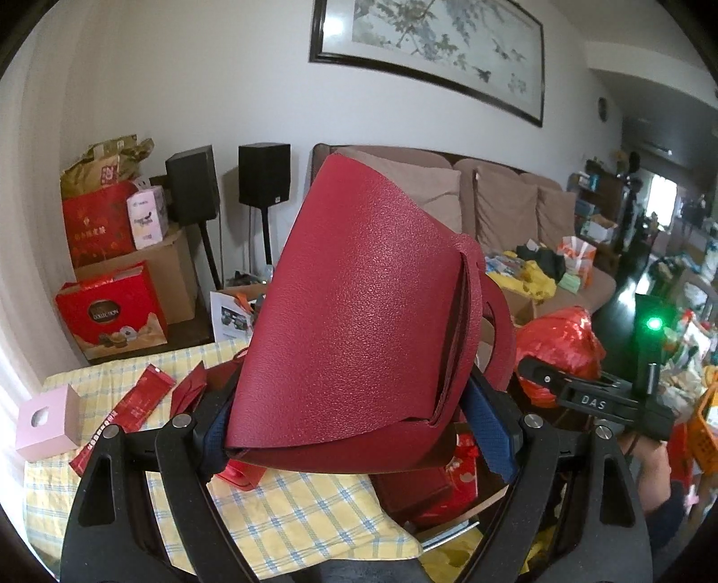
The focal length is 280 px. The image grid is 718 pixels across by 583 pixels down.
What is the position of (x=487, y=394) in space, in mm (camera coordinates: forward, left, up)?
(81, -44, -36)

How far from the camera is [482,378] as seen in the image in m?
0.089

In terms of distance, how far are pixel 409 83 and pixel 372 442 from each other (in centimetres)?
143.2

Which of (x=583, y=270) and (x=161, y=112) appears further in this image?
(x=583, y=270)

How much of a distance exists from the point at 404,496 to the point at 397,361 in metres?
0.354

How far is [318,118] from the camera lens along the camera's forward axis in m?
0.995

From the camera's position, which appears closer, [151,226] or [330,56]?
[151,226]

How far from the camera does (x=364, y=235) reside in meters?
0.086

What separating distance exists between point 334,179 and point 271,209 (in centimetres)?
112.7

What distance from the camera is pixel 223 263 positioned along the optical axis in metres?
1.137

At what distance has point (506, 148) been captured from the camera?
4.688 feet

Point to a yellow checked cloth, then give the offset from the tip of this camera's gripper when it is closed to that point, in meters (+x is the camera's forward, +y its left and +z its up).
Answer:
(292, 506), offset (0.104, 0.072, -0.211)

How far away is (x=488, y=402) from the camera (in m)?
0.078

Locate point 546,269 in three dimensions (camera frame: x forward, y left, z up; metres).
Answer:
(1.096, -0.909, 0.092)

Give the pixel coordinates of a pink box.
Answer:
[45, 422]

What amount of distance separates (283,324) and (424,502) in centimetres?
39.2

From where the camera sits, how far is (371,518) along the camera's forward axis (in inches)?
8.95

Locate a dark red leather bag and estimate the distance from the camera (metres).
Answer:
[359, 291], 0.082 metres

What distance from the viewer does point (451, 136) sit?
125.8cm

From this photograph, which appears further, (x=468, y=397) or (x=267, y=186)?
(x=267, y=186)
